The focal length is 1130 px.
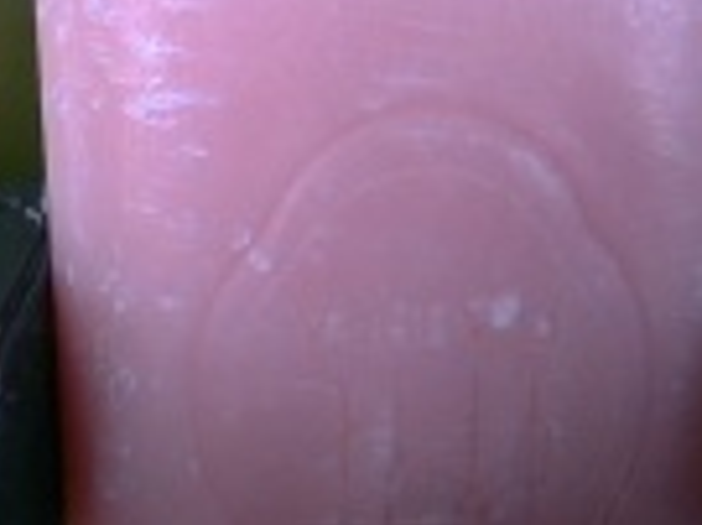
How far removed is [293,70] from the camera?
7.1 cm

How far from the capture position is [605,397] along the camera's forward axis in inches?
3.03

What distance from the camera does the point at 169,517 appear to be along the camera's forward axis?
3.08 inches

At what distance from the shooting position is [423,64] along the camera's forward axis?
0.07 m

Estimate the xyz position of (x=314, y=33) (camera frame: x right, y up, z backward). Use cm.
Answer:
(-0.2, 1.4, -7.0)

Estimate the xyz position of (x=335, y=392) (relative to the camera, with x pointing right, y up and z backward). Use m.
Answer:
(-0.001, -0.009, -0.075)

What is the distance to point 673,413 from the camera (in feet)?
0.26

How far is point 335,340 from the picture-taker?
2.92 inches

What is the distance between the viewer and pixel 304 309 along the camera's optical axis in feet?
0.24

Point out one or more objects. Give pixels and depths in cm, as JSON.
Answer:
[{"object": "pink soap", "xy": [413, 324], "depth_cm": 7.4}]

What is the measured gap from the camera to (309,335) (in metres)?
0.07

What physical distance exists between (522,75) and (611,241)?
0.01 metres
